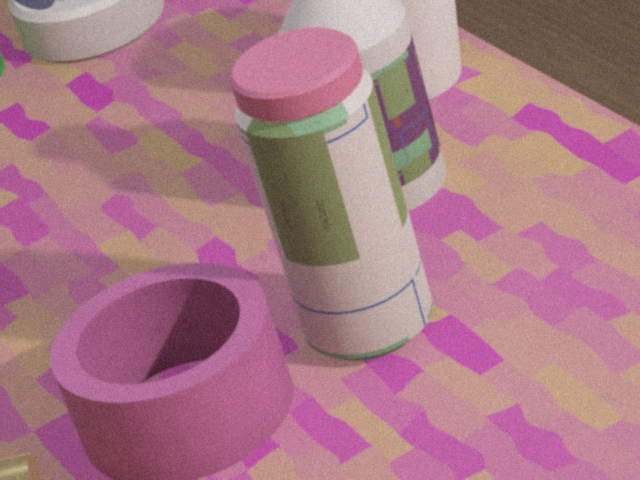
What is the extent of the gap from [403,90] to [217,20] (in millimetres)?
281

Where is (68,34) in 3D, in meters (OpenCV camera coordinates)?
(-0.151, -0.123, 1.272)

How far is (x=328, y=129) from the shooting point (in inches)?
35.24

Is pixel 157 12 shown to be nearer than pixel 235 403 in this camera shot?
No

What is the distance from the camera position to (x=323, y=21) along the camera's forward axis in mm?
1012

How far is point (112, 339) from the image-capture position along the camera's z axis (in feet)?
3.205

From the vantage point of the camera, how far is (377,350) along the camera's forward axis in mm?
958

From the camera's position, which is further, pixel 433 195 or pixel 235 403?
pixel 433 195

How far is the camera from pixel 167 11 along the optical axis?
131.4 centimetres

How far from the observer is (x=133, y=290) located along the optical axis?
3.197ft

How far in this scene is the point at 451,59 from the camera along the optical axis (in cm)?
114.4

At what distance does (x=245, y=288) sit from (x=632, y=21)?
1.917m

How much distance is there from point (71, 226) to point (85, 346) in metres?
0.181

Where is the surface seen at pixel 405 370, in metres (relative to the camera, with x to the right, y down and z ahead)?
(0.038, 0.059, 0.954)

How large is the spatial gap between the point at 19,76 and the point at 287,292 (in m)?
0.335

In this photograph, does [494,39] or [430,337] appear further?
[494,39]

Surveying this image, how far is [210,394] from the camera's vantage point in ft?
2.979
